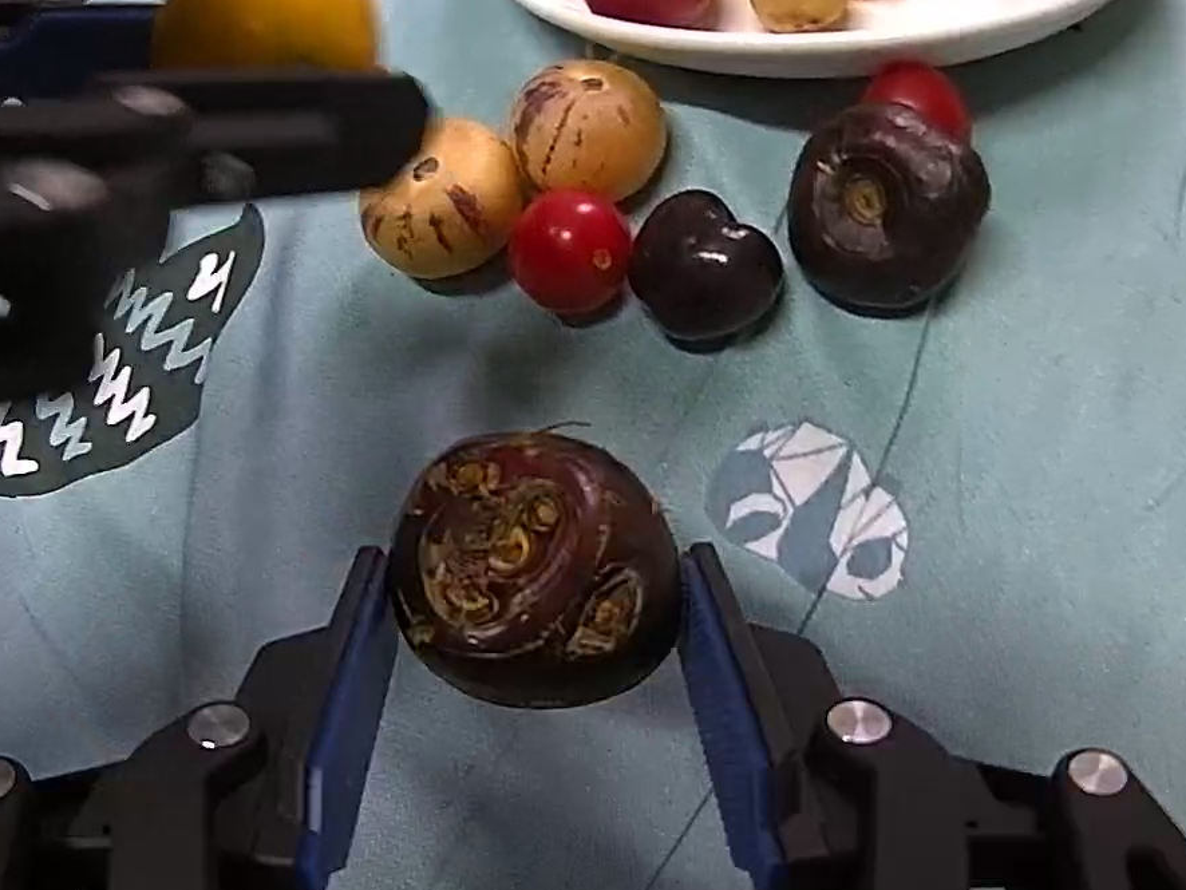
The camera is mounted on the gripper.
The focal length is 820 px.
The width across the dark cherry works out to 4 cm.
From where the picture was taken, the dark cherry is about 18 cm away.
